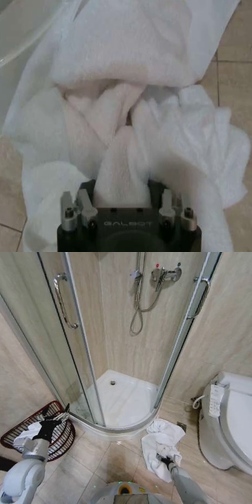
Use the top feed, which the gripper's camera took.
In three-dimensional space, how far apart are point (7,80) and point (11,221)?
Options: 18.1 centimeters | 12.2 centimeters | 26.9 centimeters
26.9 centimeters
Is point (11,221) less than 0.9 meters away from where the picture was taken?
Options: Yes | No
Yes
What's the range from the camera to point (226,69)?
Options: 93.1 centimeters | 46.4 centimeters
46.4 centimeters
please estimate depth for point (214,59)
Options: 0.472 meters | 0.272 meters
0.472 meters
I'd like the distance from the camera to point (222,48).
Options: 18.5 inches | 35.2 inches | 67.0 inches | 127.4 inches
18.5 inches
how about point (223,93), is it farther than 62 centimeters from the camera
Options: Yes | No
No
